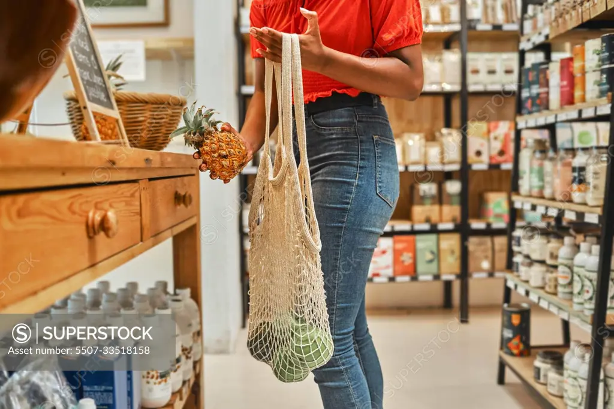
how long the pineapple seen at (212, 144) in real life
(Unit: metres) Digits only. 0.18
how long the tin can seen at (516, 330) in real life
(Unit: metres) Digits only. 0.19
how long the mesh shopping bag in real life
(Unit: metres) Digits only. 0.70
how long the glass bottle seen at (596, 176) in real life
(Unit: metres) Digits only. 0.17
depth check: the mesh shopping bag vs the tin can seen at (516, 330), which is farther tin can
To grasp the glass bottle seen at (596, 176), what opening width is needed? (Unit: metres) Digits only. 0.05
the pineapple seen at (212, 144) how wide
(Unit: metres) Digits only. 0.09
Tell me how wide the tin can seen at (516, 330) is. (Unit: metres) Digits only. 0.11
